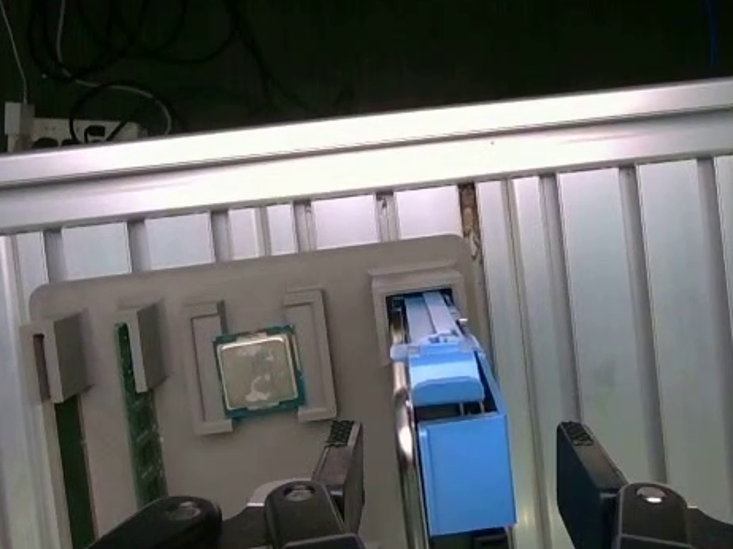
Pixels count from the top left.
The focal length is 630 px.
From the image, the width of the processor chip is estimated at 0.036m.
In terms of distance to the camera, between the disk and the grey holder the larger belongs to the grey holder.
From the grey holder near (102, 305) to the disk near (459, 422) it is 0.212m.
